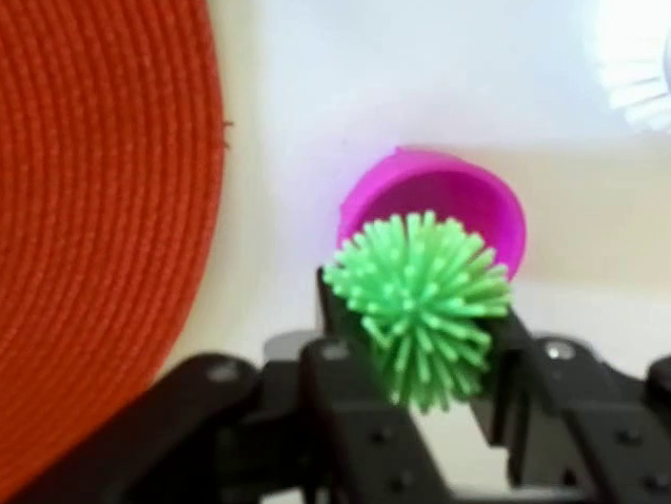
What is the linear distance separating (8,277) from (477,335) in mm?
185

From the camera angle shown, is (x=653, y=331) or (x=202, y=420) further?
(x=653, y=331)

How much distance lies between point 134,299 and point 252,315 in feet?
0.147

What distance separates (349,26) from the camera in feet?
0.806

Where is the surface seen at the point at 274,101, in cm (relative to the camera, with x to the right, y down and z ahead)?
(-2.0, -5.0, 25.3)

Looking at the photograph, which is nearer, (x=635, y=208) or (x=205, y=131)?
(x=205, y=131)

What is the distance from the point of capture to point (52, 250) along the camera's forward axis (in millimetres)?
260

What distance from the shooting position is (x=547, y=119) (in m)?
0.272

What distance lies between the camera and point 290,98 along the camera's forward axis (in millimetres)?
253

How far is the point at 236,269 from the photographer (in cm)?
27.9

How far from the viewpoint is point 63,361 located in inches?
11.08

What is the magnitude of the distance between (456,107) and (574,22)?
0.045 metres

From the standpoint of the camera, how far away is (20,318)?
270 mm

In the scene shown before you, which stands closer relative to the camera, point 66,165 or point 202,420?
point 202,420

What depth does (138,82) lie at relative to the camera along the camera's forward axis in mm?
239

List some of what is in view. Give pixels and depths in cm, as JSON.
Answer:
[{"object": "purple cup", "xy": [471, 204], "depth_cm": 25.6}, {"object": "green ball", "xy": [423, 304], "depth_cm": 14.5}]

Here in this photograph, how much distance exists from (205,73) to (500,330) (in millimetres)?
143

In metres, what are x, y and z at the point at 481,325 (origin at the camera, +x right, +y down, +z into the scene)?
(0.026, 0.013, 0.144)
